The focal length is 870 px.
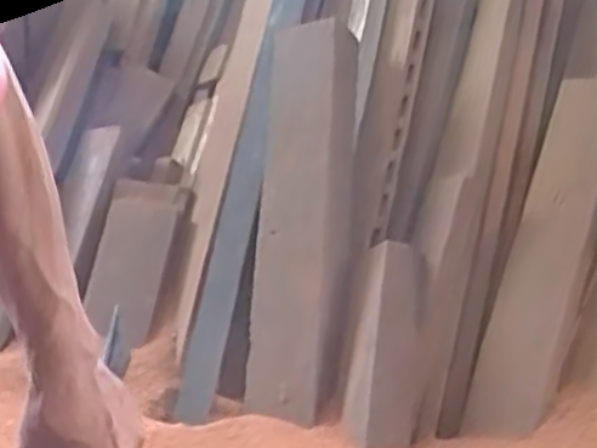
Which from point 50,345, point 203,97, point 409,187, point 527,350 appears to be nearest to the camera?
point 50,345

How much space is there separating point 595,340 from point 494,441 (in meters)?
0.20

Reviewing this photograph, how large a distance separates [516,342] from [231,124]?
62.0 cm

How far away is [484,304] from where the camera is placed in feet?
4.17

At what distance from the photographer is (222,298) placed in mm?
1397

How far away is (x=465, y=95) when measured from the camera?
1352mm

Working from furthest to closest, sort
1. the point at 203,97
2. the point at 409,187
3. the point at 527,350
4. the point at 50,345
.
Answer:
the point at 203,97, the point at 409,187, the point at 527,350, the point at 50,345

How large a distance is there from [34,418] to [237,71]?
102.8cm

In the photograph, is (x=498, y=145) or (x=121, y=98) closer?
(x=498, y=145)

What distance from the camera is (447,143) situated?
134.1 centimetres

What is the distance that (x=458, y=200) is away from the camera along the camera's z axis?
4.277 feet

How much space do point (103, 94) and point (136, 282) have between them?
0.40m

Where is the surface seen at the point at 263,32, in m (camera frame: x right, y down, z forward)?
(-0.061, -0.340, 1.535)

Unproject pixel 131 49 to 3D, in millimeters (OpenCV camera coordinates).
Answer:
(-329, -345, 1711)

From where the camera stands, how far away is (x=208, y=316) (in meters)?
1.40

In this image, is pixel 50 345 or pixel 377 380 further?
pixel 377 380

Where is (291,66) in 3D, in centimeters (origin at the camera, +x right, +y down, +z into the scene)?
(-1.1, -26.4, 145.0)

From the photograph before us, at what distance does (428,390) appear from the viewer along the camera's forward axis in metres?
1.25

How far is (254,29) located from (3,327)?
27.11 inches

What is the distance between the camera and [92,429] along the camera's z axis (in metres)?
0.63

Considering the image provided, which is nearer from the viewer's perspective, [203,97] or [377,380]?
[377,380]

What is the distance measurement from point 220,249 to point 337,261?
21.1cm

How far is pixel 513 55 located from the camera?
132.2 cm
